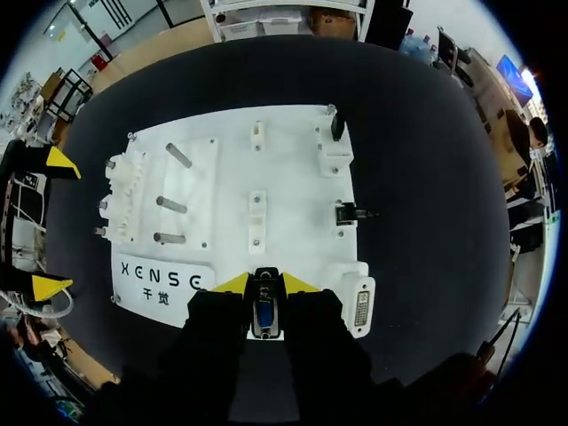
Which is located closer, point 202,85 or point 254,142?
point 254,142

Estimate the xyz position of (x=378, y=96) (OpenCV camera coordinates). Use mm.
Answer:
(148, -157, 201)

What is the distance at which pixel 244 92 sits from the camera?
214mm

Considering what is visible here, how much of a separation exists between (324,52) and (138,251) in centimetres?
40.2

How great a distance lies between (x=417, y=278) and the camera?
0.496 feet

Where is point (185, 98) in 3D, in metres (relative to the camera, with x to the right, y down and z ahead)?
(-0.131, -0.161, 0.223)

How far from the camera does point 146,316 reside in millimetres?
159

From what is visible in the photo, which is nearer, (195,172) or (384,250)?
(384,250)

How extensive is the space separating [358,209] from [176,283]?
19.1cm

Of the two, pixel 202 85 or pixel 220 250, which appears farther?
pixel 202 85

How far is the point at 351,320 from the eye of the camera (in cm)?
9.8

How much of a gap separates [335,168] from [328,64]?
0.629 feet

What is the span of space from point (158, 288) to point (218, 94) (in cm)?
25.7

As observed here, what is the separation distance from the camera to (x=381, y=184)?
175 millimetres

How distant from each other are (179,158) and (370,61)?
337 millimetres

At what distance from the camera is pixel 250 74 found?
222mm

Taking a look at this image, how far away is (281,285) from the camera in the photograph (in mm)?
95

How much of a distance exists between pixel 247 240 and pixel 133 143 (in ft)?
0.742

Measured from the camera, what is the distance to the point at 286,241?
167 mm

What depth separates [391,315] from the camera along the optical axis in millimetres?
146

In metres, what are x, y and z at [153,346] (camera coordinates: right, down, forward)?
(-0.153, 0.179, 0.153)
